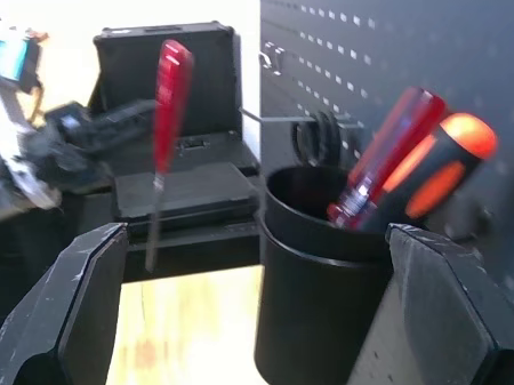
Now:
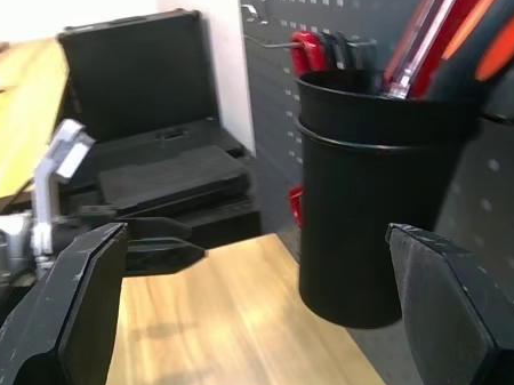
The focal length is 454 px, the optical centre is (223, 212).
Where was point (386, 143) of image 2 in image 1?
[329, 256]
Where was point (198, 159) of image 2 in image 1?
[212, 175]
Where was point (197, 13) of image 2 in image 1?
[230, 29]
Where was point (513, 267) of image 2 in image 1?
hidden
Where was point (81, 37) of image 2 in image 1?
[116, 41]
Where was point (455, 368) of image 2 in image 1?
on the gripper
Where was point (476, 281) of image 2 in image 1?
on the gripper
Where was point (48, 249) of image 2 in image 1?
hidden
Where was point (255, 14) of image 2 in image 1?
[269, 64]
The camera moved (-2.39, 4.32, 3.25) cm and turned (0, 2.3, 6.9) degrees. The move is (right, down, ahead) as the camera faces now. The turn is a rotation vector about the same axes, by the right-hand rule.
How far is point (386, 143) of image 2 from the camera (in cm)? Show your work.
Match in image 1: (329, 256)
Lens distortion: small
Corrected for the turn = (329, 256) rotated by (0, -2.3, -6.9) degrees = (314, 244)
Disparity in y = 244 - 143 = 101 px
Pixels from centre = 244 - 212 = 32 px
Depth = (focal length × move down - pixels from centre × move ahead) / disparity = (454 × 4.32 - 32 × 3.25) / 101 = (1961.28 - 104) / 101 = 1857.28 / 101 = 18.4 cm
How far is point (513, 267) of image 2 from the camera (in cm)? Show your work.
Match in image 1: hidden, so can't triangulate
Depth ≈ 24.5 cm
